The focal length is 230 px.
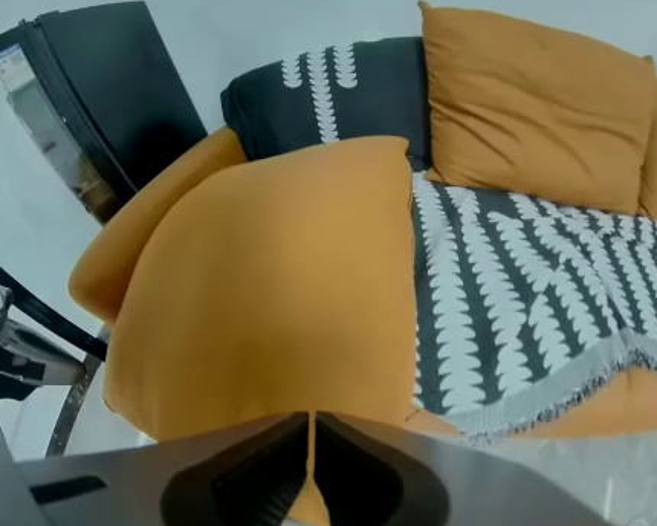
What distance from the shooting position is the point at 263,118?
571mm

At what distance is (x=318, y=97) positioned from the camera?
0.52 metres

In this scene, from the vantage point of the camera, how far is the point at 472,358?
8.43 inches

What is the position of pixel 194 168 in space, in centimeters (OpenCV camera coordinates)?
(-28.2, -21.2, 44.4)

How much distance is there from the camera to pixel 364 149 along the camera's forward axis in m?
0.32

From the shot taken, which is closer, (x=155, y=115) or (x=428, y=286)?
(x=428, y=286)

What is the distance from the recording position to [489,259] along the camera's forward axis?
0.941 feet

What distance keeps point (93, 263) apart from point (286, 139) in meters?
0.53

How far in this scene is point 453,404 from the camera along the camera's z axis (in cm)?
19.5

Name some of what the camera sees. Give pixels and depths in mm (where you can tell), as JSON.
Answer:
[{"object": "cushion", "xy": [275, 308]}, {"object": "black-and-white patterned throw", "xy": [552, 292]}, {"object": "dark patterned pillow", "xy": [335, 84], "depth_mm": 493}]

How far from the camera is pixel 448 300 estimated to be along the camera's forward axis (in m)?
0.26

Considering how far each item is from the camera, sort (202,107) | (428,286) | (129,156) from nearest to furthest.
(428,286)
(129,156)
(202,107)

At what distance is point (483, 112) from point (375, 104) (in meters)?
0.24

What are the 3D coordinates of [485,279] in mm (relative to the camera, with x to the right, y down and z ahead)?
(200, 15, 269)

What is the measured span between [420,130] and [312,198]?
1.430ft

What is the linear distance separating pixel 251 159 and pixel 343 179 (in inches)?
18.79

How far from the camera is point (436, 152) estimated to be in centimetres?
44.1

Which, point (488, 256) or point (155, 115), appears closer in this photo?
point (488, 256)
